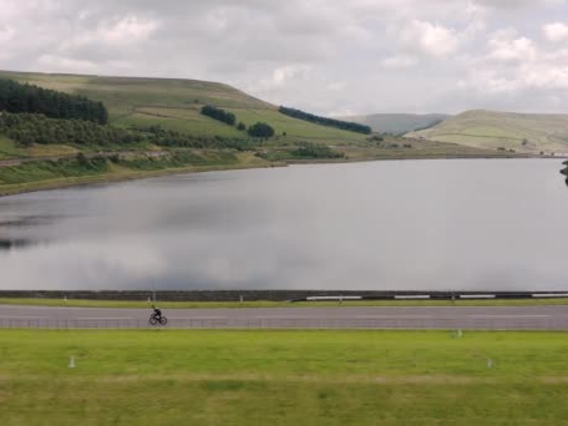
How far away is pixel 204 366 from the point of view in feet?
106

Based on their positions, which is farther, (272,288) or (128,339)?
(272,288)

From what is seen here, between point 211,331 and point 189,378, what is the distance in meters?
9.61

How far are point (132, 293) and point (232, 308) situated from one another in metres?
11.2

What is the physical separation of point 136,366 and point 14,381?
578 centimetres

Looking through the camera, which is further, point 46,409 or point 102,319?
point 102,319

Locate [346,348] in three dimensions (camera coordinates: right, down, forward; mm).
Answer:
(3426, 7369, 34798)

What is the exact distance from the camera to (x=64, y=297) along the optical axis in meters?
54.6

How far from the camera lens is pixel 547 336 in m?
39.1

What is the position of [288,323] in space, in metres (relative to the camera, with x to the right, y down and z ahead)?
(0.29, 7.43, 43.00)

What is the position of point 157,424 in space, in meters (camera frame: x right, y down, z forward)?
(-5.73, 9.57, 28.97)

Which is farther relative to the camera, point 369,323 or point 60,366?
point 369,323

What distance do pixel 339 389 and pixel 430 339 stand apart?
9.52 metres

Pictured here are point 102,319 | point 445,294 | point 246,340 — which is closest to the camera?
point 246,340

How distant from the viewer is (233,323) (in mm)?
43199

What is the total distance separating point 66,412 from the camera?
1158 inches

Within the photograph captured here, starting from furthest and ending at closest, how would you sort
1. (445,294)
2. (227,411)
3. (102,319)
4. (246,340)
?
1. (445,294)
2. (102,319)
3. (246,340)
4. (227,411)

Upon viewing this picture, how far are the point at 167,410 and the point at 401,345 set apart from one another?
13.4 meters

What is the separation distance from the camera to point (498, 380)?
3110 cm

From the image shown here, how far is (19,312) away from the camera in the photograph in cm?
4836

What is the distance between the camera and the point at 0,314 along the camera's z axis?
47330 millimetres

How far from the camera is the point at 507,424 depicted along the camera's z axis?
28.8m

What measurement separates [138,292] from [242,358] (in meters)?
25.5
